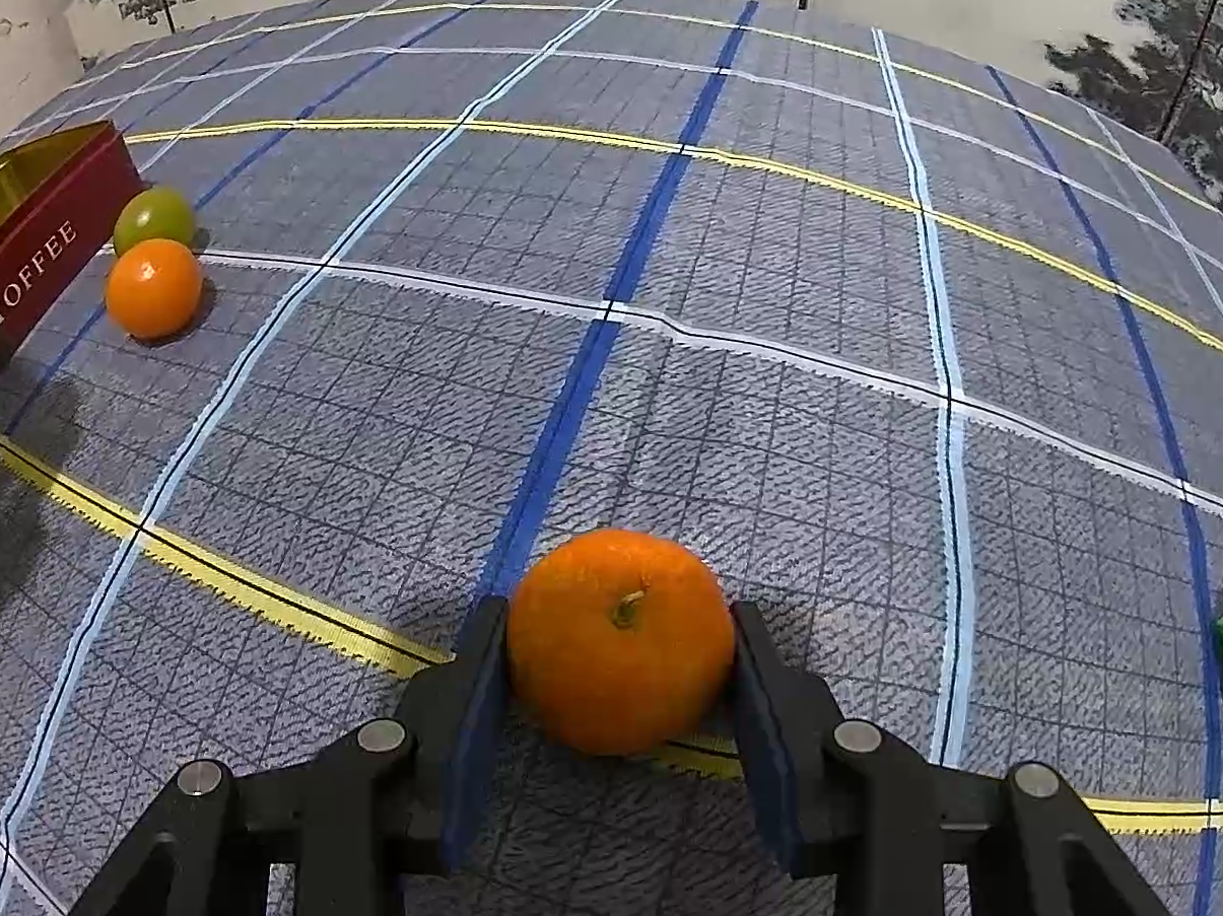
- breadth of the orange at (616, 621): 3.8 cm
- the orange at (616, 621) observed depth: 9.6 cm
